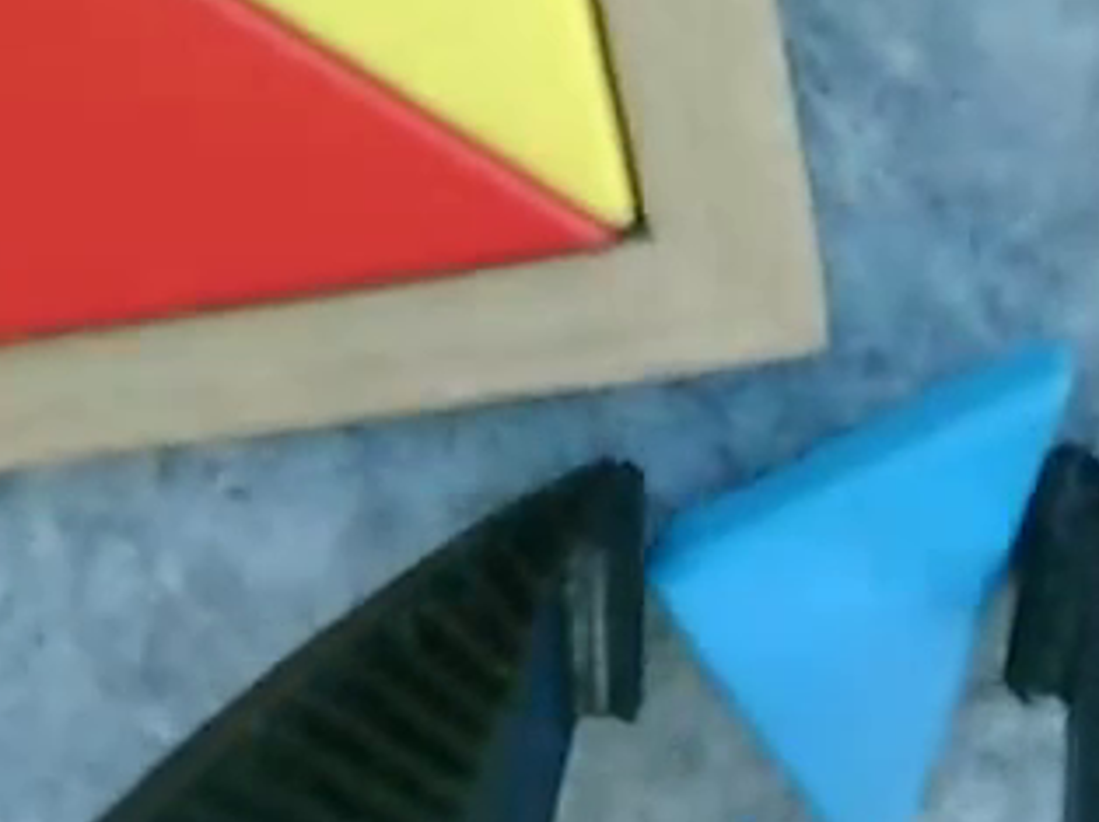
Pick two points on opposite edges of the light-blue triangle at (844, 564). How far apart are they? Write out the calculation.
Actual size ≈ 2.2 cm
Endpoints: (692, 507), (977, 614)
Size in pixels = √((977 - 692)² + (614 - 507)²) = 304 px
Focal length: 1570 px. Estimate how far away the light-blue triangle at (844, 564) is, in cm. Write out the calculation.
Depth = focal length × actual size / size in pixels = 1570 × 2.2 / 304 = 11.4 cm
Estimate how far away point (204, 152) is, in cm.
9.6
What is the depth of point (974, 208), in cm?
10.7
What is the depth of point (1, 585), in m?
0.12
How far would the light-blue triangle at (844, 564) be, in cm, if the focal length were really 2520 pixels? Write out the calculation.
Depth = focal length × actual size / size in pixels = 2520 × 2.2 / 304 = 18.2 cm
